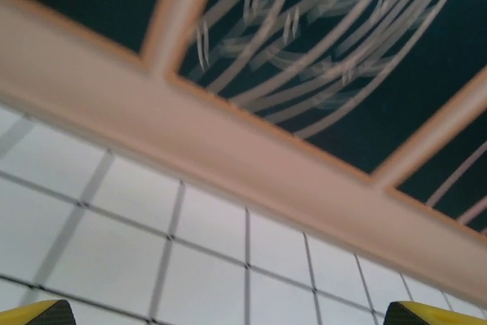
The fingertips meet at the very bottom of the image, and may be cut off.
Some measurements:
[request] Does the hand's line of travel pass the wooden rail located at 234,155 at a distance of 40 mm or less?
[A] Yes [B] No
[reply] B
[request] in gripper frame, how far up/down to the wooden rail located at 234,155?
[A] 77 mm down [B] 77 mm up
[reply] A
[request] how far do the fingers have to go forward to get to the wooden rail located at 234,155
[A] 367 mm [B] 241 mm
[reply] A
